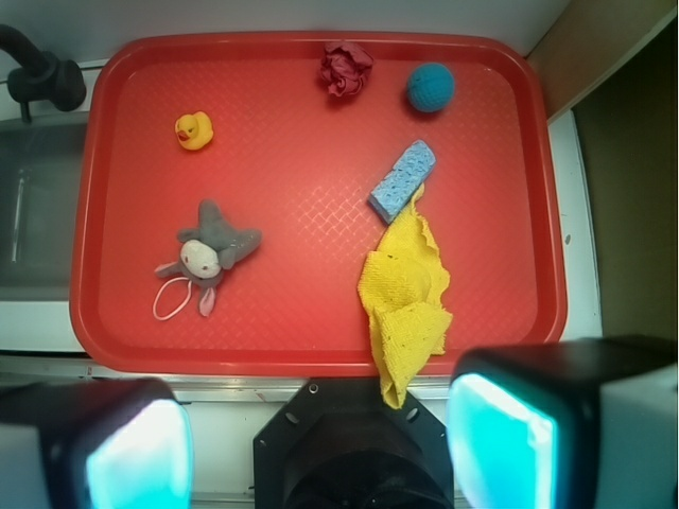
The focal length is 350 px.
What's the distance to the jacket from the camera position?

The camera can't see the jacket from here.

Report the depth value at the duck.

About 29.1 cm

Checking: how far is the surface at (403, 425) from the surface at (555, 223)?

About 21.5 cm

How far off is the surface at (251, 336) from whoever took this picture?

About 28.8 cm

